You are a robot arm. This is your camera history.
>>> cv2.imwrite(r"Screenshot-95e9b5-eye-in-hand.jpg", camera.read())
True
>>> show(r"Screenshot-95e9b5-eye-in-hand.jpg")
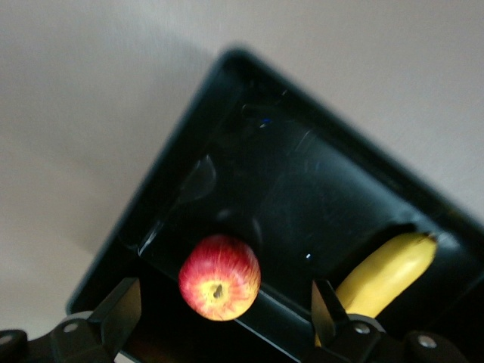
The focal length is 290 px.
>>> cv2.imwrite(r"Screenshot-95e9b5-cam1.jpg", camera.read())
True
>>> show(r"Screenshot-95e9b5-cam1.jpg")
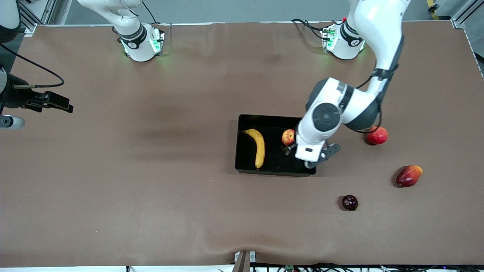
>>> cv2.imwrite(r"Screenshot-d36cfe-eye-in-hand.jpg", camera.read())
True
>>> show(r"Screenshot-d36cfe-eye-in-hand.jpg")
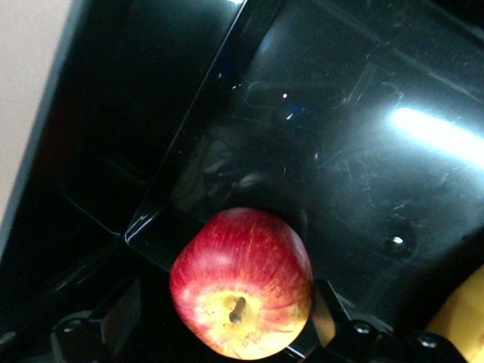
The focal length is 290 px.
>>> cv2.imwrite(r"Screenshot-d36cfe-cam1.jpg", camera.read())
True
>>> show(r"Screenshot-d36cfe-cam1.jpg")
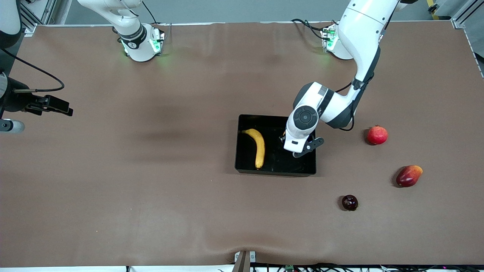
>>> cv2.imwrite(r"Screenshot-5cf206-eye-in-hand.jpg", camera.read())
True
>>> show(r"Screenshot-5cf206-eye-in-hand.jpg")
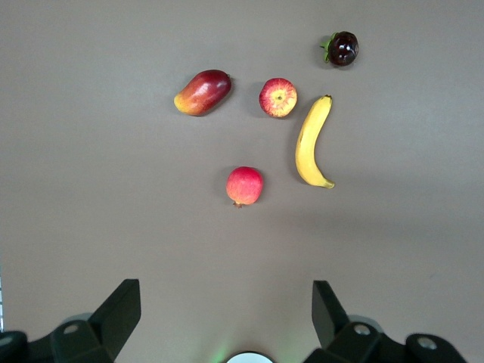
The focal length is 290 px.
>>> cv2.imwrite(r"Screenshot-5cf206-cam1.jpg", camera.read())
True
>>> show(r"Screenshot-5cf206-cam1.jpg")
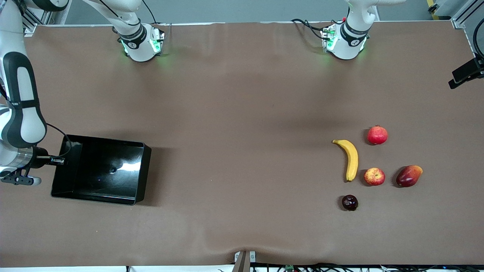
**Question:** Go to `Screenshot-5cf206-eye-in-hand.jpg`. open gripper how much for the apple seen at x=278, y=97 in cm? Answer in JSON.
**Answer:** {"estimate_cm": 6.9}

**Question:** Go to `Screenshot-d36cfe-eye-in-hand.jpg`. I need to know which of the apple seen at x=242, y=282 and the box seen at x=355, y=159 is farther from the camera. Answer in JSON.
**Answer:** {"estimate": "box"}

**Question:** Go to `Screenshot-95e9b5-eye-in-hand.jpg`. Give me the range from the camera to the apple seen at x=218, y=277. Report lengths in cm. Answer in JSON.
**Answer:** {"estimate_cm": 24.4}

